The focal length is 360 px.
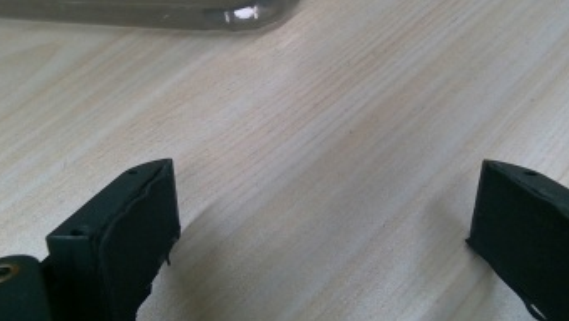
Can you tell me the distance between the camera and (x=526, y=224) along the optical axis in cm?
7.3

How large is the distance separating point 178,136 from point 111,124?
0.024 meters

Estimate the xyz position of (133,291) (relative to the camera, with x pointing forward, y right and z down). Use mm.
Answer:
(70, -29, 25)

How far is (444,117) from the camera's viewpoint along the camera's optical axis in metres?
0.119

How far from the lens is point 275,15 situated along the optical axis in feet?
0.471

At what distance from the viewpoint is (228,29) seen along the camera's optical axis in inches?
5.57

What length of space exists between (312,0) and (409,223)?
0.319 ft

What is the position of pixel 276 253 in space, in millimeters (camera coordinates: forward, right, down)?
(101, -2, 26)

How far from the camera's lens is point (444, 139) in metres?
0.115

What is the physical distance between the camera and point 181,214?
0.108 m

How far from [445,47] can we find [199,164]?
9.9 centimetres

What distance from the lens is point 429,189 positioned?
4.25 inches

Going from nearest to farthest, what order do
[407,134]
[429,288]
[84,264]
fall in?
[84,264] → [429,288] → [407,134]

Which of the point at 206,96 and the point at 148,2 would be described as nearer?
the point at 206,96

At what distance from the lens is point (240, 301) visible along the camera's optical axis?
9.6cm

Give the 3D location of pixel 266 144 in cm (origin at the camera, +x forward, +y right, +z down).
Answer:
(11.7, -0.6, -0.5)

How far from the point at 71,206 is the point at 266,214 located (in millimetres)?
59

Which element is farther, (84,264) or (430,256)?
(430,256)

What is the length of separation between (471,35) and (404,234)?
3.33 inches

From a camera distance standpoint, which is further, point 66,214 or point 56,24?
point 56,24

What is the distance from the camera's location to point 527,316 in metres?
0.091

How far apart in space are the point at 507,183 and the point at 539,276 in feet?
0.064

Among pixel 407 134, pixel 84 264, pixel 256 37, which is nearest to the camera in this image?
pixel 84 264
